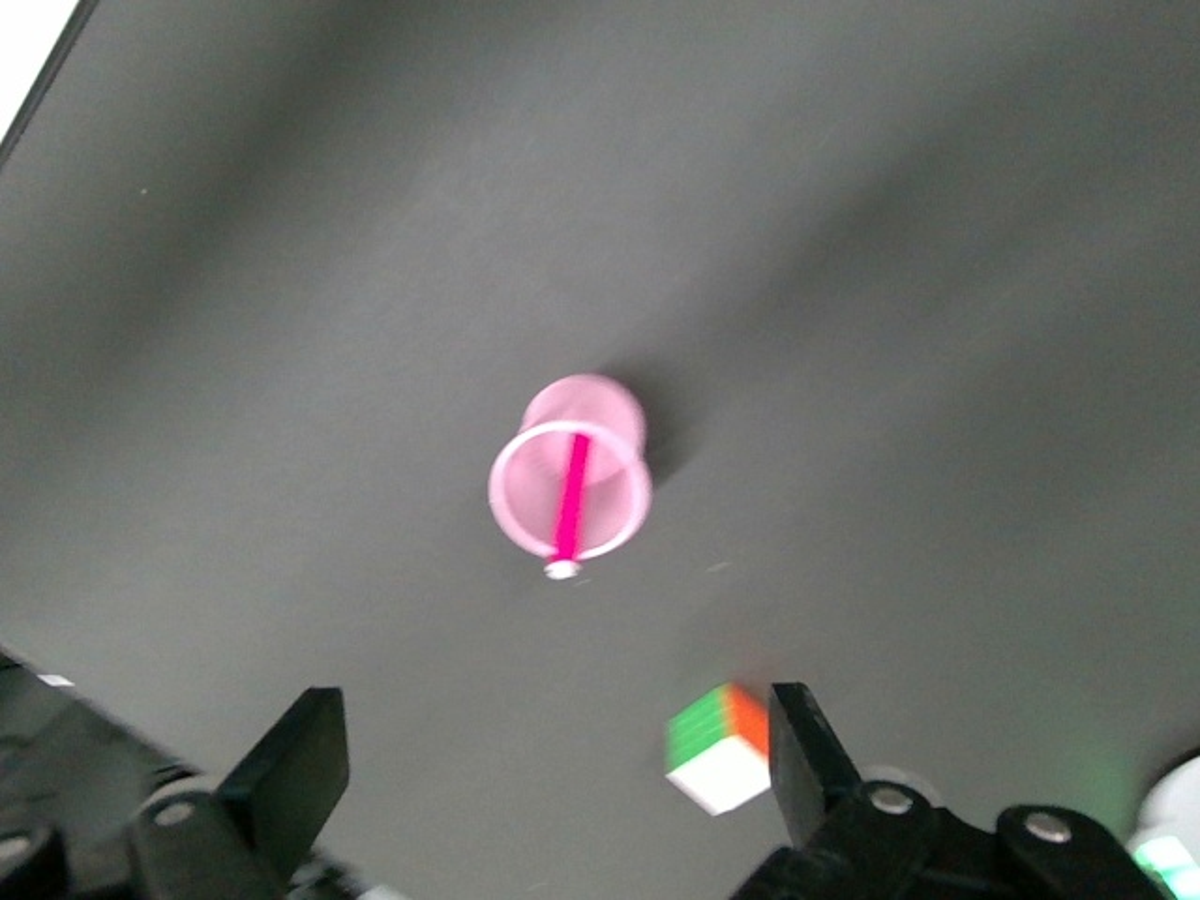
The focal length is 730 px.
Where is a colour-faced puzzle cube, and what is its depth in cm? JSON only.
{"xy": [719, 764], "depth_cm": 55.7}
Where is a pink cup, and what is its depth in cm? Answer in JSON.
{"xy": [569, 505], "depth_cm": 44.2}
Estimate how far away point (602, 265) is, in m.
0.465
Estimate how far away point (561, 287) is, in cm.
47.2
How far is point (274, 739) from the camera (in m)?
0.127
